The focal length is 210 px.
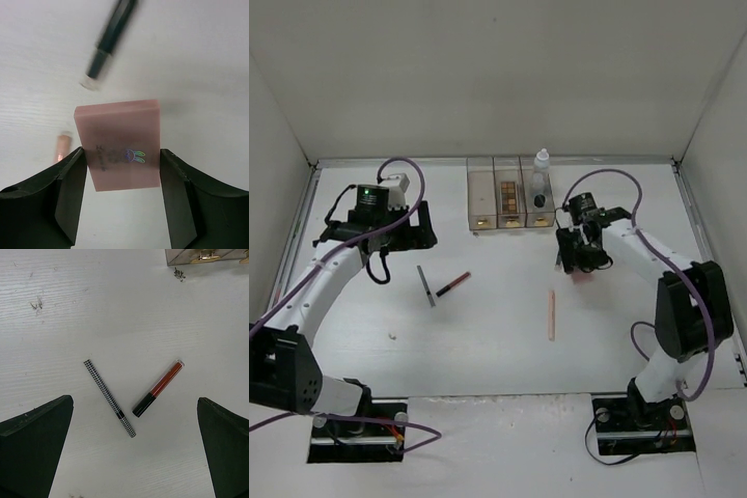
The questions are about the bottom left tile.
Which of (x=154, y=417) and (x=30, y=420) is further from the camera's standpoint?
(x=154, y=417)

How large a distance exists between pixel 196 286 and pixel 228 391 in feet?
0.580

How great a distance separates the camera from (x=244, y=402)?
347 millimetres

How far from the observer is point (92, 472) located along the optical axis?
30.6cm

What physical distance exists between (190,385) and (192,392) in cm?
1.3

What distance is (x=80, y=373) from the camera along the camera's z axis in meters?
0.288

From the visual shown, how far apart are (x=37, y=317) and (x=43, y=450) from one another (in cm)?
20.4

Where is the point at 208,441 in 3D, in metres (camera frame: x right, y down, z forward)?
(0.049, 0.040, 0.119)

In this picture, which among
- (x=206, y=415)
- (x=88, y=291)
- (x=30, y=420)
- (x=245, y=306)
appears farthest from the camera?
(x=245, y=306)

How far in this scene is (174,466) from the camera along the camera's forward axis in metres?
0.332

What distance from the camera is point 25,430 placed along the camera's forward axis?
0.311 ft

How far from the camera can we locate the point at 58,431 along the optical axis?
129mm

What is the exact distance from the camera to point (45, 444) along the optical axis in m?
0.113

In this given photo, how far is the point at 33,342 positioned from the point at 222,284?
28.5 centimetres

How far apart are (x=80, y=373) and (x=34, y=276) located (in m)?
0.129

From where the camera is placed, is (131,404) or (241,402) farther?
(241,402)

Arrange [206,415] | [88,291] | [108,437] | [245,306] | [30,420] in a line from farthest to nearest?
[245,306], [108,437], [88,291], [206,415], [30,420]

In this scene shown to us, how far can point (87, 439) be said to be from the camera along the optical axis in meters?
0.299

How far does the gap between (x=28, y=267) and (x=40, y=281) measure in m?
0.020

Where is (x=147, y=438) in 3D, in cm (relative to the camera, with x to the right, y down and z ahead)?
(3.5, 9.8, 31.7)

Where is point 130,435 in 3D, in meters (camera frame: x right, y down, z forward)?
(0.009, 0.091, 0.309)

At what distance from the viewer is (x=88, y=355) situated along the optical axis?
0.287m

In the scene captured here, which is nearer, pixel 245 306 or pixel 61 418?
pixel 61 418
